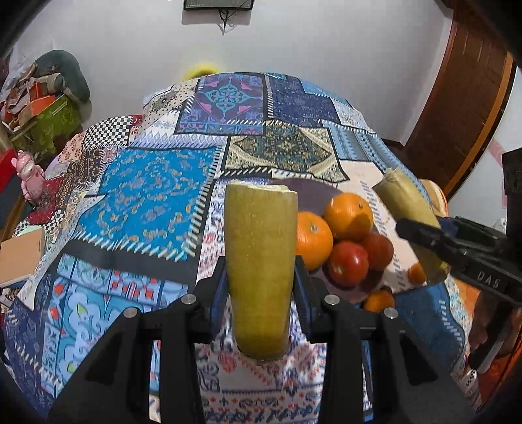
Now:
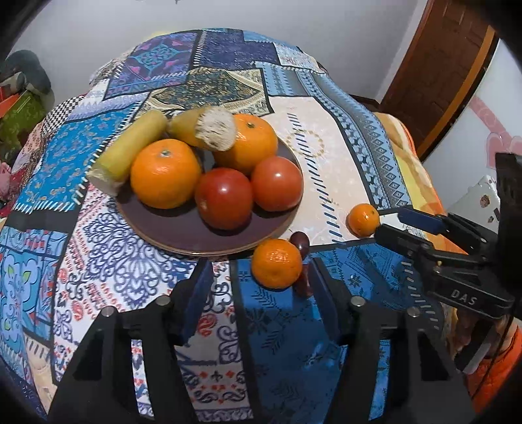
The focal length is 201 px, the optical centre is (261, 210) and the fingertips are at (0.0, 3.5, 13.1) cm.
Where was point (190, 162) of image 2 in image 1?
[329, 236]
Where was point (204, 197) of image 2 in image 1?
[341, 265]
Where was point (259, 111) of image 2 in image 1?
[336, 176]
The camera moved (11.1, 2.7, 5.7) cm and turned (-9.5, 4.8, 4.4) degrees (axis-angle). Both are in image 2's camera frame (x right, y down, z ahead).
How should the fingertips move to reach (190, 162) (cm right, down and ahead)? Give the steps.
Match in image 1: (329, 236)
Lens distortion: small
Corrected for the turn = (329, 236) rotated by (9.5, -4.8, -4.4) degrees = (311, 198)
Disparity in x = 311 - 190 = 121 px
Pixels from centre = 311 - 261 = 50 px
Depth = (focal length * move right - pixels from centre * move ahead) / disparity = (201 * 11.1 - 50 * 5.7) / 121 = (2231.1 - 285) / 121 = 1946.1 / 121 = 16.1 cm
Right of the camera: about -6.1 cm
Down from the camera: about -4.1 cm
Offset = (right, down, depth) - fingertips = (-6.1, -4.1, 16.1) - (0.0, 3.5, 13.1) = (-6.1, -7.6, 3.0) cm
Would the fingertips close on that exact spot? no
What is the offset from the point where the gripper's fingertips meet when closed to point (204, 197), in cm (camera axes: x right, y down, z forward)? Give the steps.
Match in image 1: (341, 265)
Lens distortion: too large to triangulate
Depth by eye: about 14.2 cm
Right of the camera: about -4.2 cm
Down from the camera: about -0.9 cm
Offset = (right, down, depth) - fingertips = (-4.2, -0.9, 14.2) - (0.0, 3.5, 13.1) = (-4.2, -4.4, 1.1) cm
Would the fingertips close on that exact spot? no
